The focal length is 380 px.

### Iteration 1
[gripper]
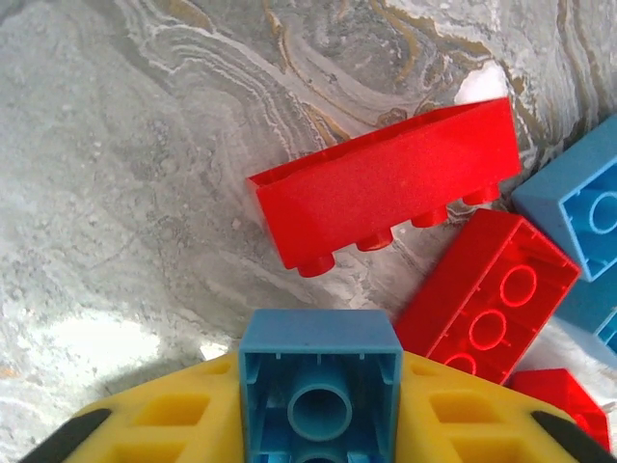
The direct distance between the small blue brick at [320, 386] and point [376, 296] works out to 57 mm.
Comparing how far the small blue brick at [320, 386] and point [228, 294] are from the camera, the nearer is the small blue brick at [320, 386].
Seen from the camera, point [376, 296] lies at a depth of 126 mm.
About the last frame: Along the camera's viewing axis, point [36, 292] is 100 mm out.

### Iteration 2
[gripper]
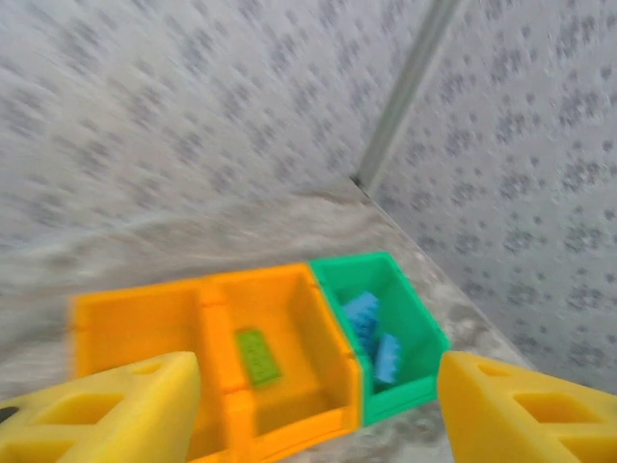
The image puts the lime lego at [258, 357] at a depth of 421 mm.

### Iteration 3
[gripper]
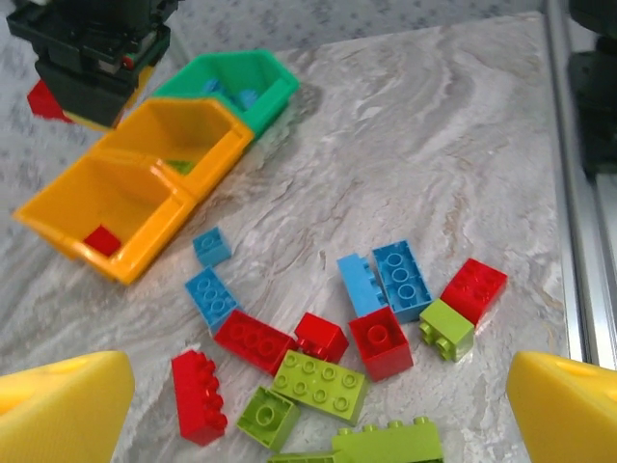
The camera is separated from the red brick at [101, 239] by 451 mm.
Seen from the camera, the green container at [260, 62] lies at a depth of 546 mm.
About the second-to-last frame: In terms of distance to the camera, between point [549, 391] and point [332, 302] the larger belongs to point [332, 302].
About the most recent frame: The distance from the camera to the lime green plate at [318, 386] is 266 mm.
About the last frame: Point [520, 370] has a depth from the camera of 88 mm.
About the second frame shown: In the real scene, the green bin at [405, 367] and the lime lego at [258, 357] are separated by 184 mm, point to point.
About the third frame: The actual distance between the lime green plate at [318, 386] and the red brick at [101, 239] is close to 332 mm.
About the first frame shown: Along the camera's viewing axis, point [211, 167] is 105 mm out.
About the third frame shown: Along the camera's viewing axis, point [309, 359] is 280 mm out.
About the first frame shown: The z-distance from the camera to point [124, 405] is 65 mm.
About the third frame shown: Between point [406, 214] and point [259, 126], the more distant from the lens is point [259, 126].
